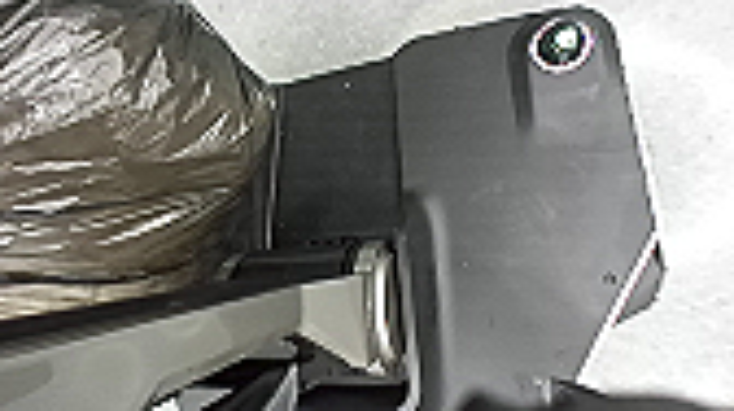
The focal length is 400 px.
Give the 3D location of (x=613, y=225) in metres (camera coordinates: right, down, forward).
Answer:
(0.224, 0.018, 0.357)

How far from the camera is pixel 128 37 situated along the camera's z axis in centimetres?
25.4

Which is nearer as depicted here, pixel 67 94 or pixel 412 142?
pixel 67 94

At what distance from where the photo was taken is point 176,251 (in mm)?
310

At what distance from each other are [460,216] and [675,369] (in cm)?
44.6

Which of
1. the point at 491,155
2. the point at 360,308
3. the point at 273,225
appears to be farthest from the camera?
the point at 273,225

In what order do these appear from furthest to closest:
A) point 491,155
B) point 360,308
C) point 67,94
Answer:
point 491,155, point 360,308, point 67,94

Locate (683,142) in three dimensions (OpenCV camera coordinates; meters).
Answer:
(0.470, -0.094, 0.585)

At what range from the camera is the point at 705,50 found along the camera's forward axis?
22.92 inches

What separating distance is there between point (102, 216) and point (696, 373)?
747 mm

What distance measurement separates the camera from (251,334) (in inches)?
8.14

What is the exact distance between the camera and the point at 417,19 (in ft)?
2.414

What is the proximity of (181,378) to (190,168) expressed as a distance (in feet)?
0.546

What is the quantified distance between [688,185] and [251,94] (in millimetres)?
625

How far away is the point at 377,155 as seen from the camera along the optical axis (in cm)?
48.7

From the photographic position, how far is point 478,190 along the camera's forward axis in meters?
0.405

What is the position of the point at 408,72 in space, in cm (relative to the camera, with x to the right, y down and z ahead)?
(4.9, -15.3, 45.4)

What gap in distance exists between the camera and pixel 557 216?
0.376 metres

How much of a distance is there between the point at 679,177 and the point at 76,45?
0.728 m

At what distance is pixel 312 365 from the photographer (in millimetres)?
337

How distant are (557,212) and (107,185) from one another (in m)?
0.373

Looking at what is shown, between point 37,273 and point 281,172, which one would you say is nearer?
point 37,273

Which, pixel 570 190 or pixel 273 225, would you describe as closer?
pixel 570 190
